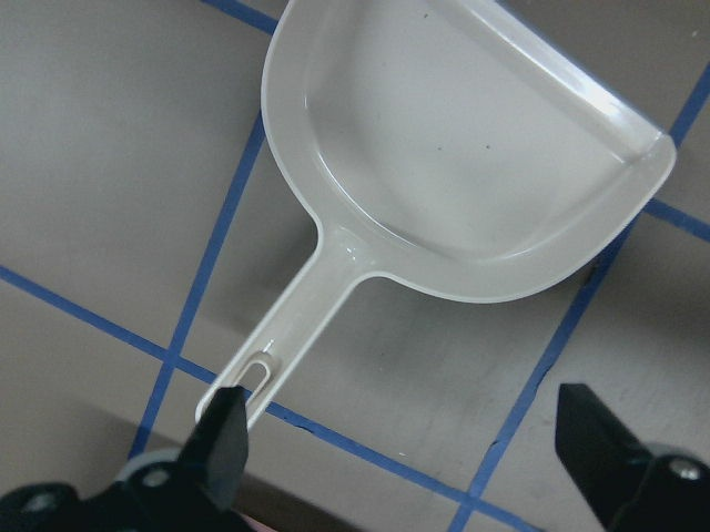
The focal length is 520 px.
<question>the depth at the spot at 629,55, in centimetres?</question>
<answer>31.4 cm</answer>
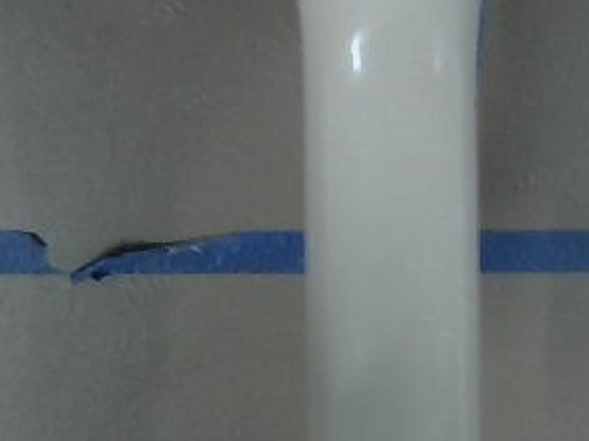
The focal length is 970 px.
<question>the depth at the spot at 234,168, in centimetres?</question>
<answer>19.8 cm</answer>
